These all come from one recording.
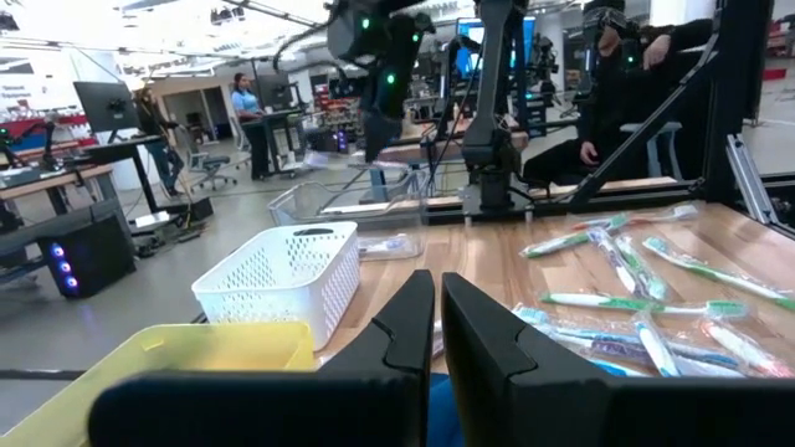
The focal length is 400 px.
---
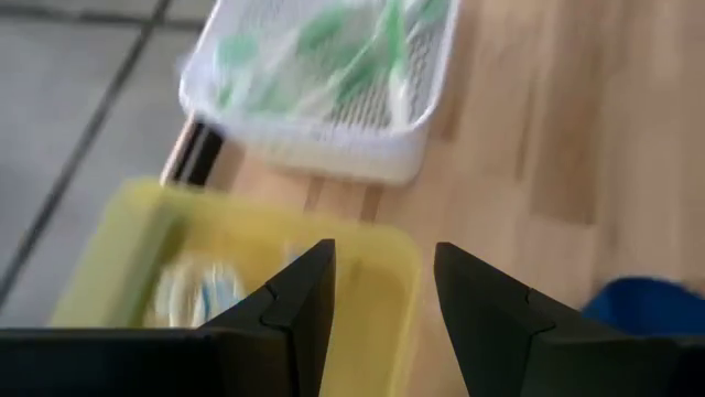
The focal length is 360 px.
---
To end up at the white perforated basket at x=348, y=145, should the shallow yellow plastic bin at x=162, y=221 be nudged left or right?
right

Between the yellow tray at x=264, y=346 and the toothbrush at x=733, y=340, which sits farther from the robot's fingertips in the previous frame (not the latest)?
toothbrush

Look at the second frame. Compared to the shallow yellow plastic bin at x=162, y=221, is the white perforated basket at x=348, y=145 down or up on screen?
up

